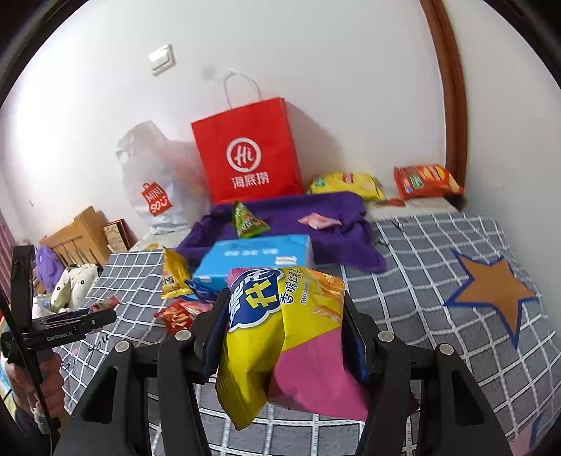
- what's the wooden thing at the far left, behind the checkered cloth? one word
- Chair
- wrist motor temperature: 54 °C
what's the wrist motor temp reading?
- The wrist motor temperature reads 54 °C.
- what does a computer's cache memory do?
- It keeps frequently used data close to the processor so it can be accessed faster.
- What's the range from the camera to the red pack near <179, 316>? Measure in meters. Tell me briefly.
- Close to 0.259 meters.
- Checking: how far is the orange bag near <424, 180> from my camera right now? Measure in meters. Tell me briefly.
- 0.459 meters or so.
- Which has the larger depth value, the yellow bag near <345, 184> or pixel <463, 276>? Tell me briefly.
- the yellow bag near <345, 184>
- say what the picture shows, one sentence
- A black gripper holds a yellow and pink packet in front of a surface with a checkered cloth, where bags, a blue box and more colorful packets are laid out.
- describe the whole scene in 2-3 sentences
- A dark checkered cloth with star shapes covers a surface near a white wall, with a purple cloth, a blue box, shopping bags and several bright packets on it. A black gripper in the foreground holds a yellow and pink packet. At the left edge, a hand holds another black device near a small red packet.
